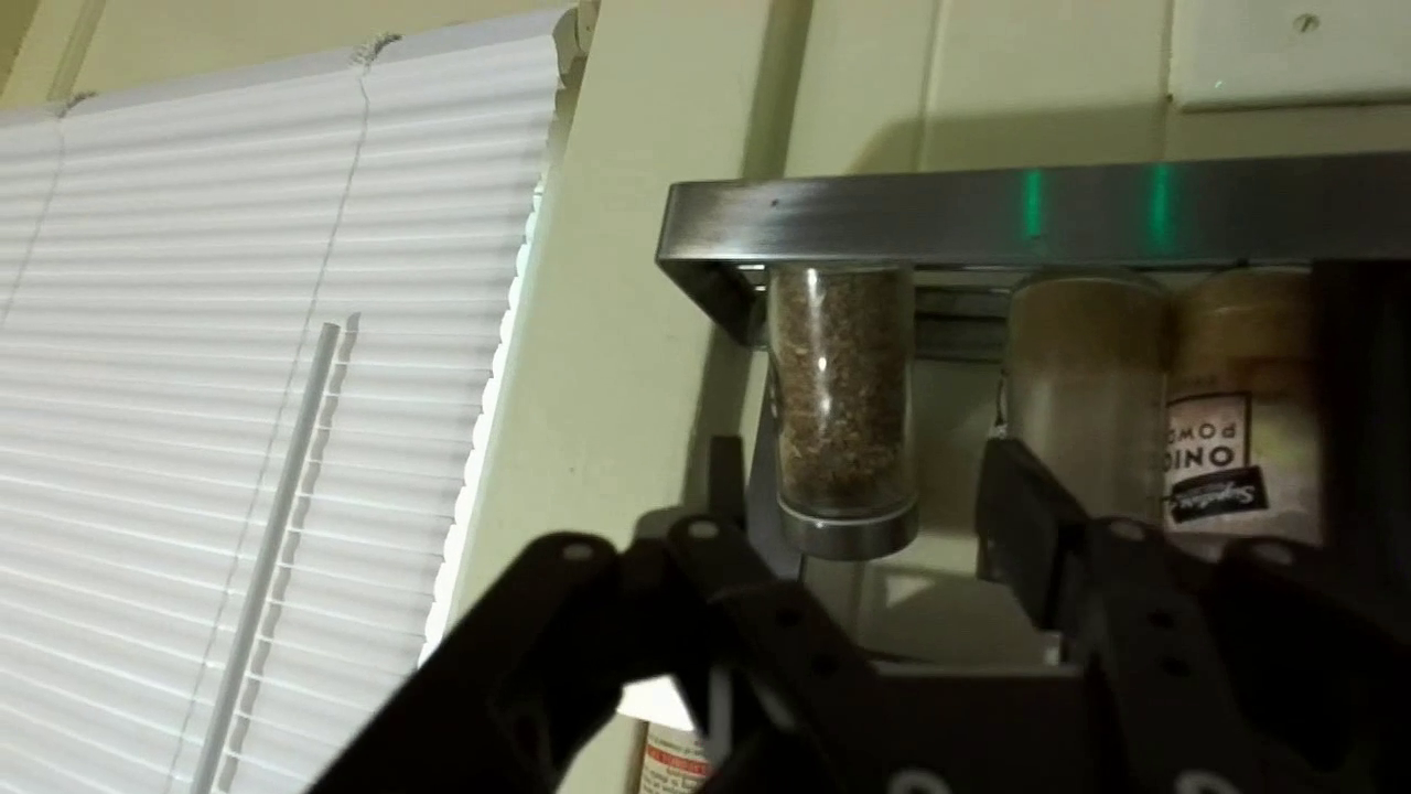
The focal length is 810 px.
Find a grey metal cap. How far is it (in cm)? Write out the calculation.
Pixel: (850, 533)
Edge pixels: (783, 531), (917, 530)
Span in the image = √((917 − 783)² + (531 − 530)²) = 134 px
Actual span ≈ 4.2 cm
Distance = focal length × actual span / span in the image = 810 × 4.2 / 134 = 25.4 cm
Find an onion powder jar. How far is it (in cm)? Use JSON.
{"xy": [1240, 441], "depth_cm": 20.4}
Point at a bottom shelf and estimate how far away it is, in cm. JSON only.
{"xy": [882, 215], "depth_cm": 21.6}
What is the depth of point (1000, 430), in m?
0.252
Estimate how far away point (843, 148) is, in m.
0.324
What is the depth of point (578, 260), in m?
0.336
